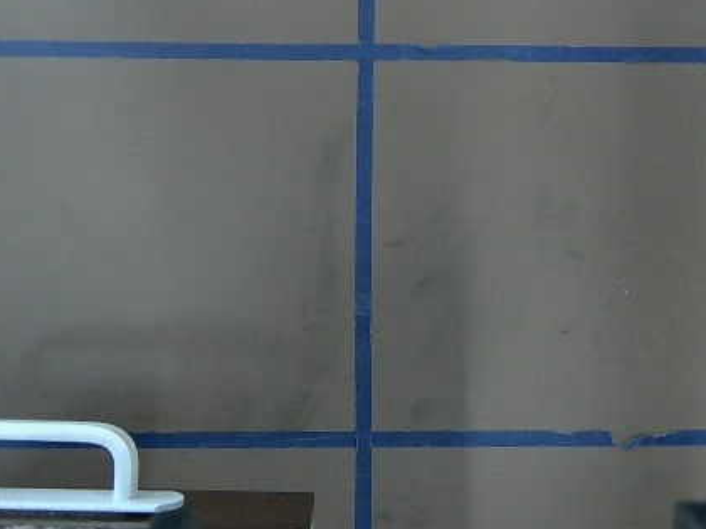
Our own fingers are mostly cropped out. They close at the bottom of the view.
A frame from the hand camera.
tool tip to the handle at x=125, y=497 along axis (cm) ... 16.1
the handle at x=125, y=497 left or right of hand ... left
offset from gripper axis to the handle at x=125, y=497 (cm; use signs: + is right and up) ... -11.7, -6.6
